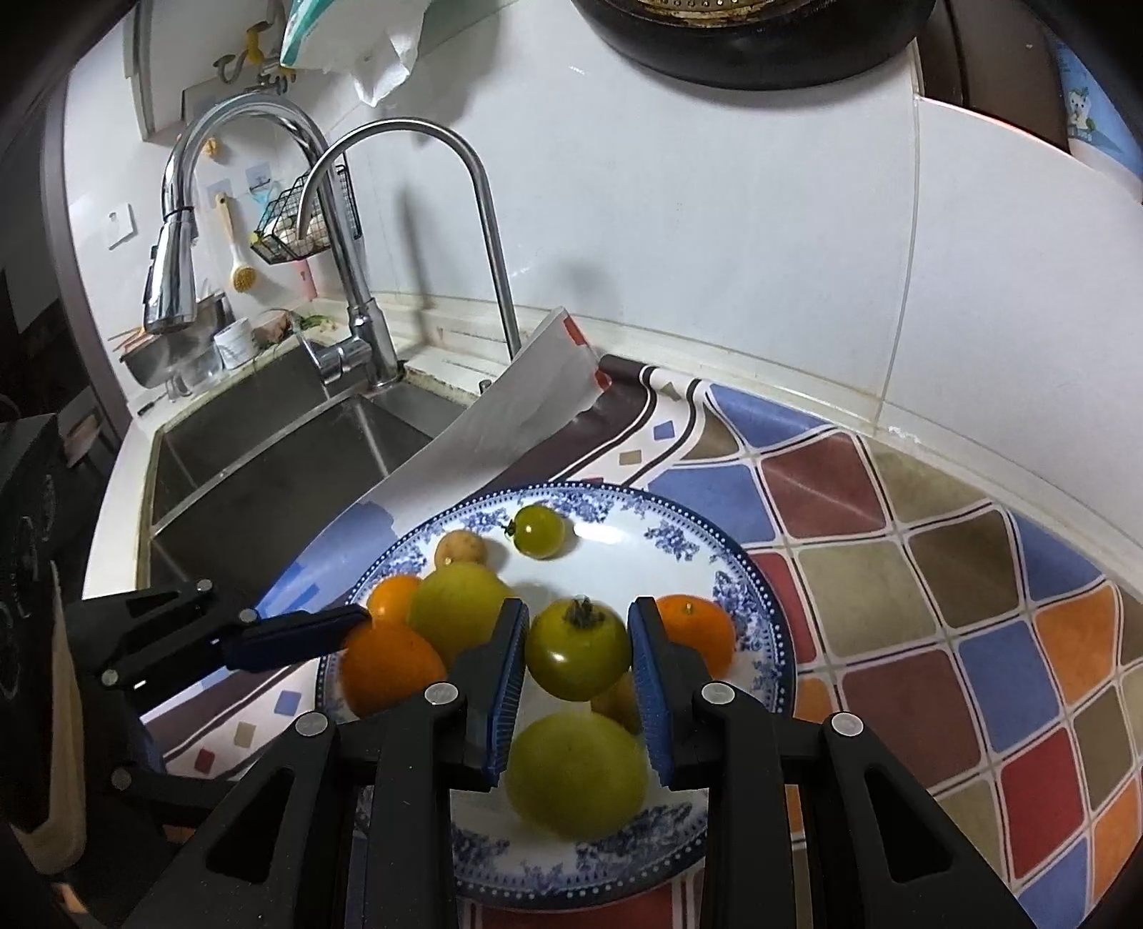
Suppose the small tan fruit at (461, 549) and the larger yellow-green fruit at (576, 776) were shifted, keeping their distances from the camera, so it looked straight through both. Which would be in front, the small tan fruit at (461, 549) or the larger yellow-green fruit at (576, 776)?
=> the larger yellow-green fruit
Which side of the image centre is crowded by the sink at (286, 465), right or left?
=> left
